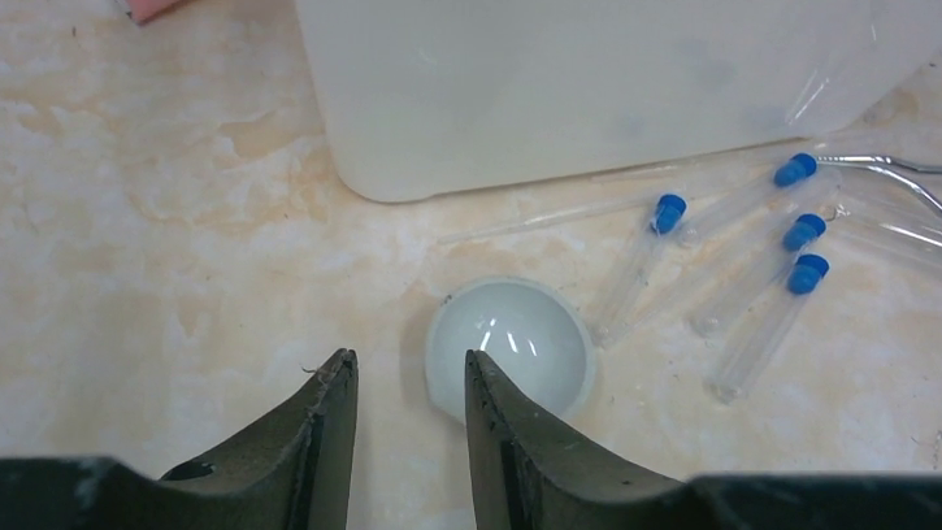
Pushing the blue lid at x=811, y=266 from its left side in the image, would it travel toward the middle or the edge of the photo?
the edge
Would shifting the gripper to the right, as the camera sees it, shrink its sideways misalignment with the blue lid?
yes
